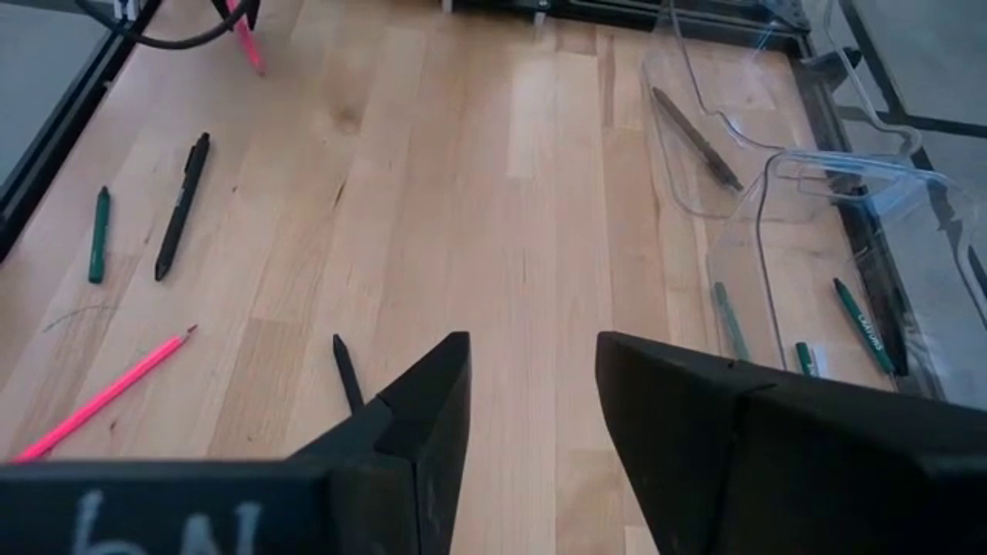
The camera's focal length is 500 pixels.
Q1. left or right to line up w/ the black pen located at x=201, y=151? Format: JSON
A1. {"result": "left"}

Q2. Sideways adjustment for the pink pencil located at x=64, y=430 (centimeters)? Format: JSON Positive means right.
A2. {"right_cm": -29.1}

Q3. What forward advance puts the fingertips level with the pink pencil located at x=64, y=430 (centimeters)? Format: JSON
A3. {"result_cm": 16.9}

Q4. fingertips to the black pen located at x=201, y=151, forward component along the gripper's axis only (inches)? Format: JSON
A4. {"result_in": 13.8}

